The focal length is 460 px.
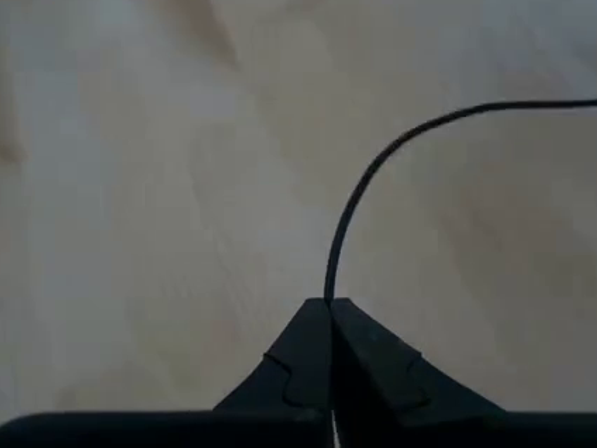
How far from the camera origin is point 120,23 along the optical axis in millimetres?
266

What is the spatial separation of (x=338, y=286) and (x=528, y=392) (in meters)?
0.073

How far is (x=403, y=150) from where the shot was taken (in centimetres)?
19.4

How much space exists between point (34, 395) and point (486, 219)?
0.199m

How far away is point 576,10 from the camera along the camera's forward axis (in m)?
0.201

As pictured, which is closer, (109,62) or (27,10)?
(109,62)

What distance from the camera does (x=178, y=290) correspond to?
0.631ft

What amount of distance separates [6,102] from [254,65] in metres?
0.152

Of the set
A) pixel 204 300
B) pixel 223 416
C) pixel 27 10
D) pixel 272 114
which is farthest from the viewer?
pixel 27 10

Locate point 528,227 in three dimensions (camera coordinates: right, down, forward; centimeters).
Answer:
(8.5, 0.1, 17.1)

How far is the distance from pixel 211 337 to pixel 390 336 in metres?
0.114

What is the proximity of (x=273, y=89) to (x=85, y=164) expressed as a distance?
104mm

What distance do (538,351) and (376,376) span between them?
114mm

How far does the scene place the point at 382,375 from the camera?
67 mm

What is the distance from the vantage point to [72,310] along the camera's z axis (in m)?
0.200

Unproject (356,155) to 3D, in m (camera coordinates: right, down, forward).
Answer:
(0.025, -0.029, 0.198)

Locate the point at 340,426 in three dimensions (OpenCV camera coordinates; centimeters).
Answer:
(0.8, 3.8, 8.5)

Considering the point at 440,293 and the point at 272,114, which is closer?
the point at 440,293

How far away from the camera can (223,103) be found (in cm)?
22.6

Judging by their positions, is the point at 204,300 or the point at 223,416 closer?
the point at 223,416

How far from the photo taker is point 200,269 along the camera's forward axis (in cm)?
19.4

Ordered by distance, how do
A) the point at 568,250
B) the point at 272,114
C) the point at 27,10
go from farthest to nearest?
the point at 27,10
the point at 272,114
the point at 568,250

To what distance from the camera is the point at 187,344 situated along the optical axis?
0.598ft
